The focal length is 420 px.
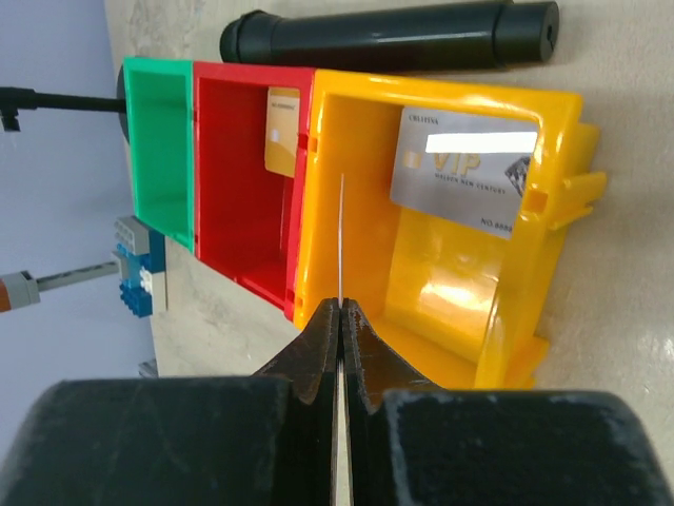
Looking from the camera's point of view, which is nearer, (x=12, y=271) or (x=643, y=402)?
(x=643, y=402)

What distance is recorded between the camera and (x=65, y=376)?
0.638 m

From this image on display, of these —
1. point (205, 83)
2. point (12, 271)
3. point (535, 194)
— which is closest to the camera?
point (535, 194)

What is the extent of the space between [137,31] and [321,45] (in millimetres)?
369

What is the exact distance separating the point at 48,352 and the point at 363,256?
0.598 meters

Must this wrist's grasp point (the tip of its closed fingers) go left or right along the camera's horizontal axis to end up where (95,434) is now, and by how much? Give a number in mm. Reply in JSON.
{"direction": "left", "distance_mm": 18}

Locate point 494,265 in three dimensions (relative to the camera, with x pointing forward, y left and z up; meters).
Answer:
(0.233, -0.084, -0.003)

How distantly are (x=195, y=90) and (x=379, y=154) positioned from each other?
0.450ft

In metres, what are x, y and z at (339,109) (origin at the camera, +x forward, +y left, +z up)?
(0.198, 0.003, 0.072)

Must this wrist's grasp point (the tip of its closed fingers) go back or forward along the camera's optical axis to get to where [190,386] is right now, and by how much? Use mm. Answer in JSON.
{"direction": "back", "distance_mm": 116}

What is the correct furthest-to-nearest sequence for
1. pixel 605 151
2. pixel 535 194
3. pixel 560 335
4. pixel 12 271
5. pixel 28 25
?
1. pixel 12 271
2. pixel 28 25
3. pixel 560 335
4. pixel 605 151
5. pixel 535 194

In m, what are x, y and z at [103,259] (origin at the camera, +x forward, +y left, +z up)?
(0.643, 0.378, -0.001)

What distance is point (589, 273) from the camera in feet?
0.663

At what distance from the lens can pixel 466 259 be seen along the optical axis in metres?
0.244

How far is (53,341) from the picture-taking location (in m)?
0.616

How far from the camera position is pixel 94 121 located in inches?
23.21

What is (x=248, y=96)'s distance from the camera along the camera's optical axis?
0.960 feet

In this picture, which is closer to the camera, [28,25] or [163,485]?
[163,485]

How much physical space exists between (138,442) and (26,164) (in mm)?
672

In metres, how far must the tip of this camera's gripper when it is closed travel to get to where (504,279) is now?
0.062

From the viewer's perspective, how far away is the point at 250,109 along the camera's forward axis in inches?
11.71

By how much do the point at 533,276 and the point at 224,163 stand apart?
0.229m

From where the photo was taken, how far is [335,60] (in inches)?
9.73

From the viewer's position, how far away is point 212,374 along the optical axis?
0.537 meters

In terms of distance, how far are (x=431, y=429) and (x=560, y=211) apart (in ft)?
0.446

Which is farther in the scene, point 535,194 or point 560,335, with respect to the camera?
point 560,335

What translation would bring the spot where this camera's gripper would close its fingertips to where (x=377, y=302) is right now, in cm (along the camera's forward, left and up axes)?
(13.4, -2.3, -1.1)
